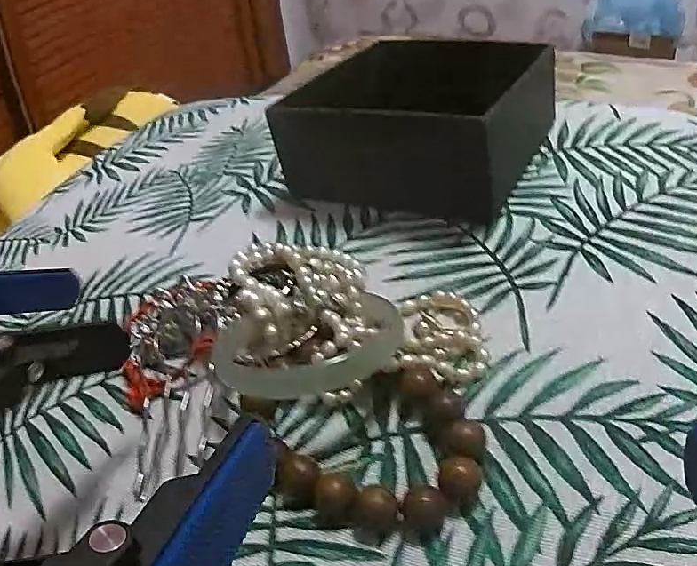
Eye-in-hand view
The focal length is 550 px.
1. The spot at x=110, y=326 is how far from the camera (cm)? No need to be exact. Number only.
18
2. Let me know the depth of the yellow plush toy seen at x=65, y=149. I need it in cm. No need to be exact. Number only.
72
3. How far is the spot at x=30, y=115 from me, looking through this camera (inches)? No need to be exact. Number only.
34
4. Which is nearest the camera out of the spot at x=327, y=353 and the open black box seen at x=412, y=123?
spot at x=327, y=353
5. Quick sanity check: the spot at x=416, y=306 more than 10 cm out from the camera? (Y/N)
Y.
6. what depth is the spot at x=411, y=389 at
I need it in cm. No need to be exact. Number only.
18
